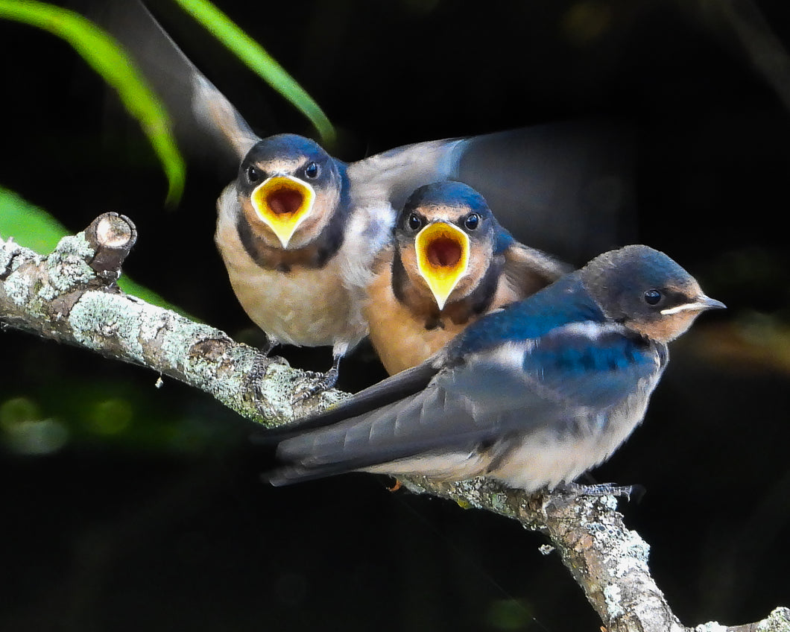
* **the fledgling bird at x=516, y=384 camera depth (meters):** 0.325
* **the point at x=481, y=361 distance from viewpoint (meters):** 0.326
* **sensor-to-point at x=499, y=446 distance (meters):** 0.330
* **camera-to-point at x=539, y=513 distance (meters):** 0.357
